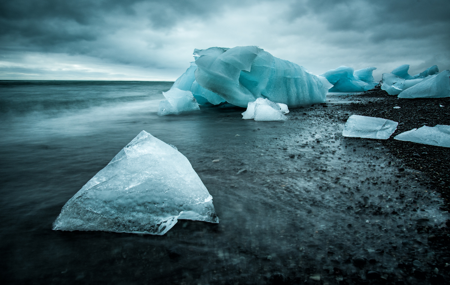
Q1. how far away is the white ice block at (139, 193) from the camera in this shot
(in meters) Roughly is fine. Use a full sentence.
A1. The white ice block at (139, 193) lies at roughly 1.3 metres from the camera.

Q2. how far away is the surface at (220, 237) from the camera in this shot
(in meters) Roughly is fine. Use a full sentence.
A2. The surface at (220, 237) lies at roughly 1.2 metres from the camera.

Q3. how far away is the surface at (169, 229) from the camera in this shot
(in meters) Roughly is fine. Use a full sentence.
A3. The surface at (169, 229) lies at roughly 1.3 metres from the camera.

Q4. how far away is the surface at (147, 215) from the camera in this shot
(in meters) Roughly is fine. Use a full sentence.
A4. The surface at (147, 215) lies at roughly 1.3 metres from the camera.

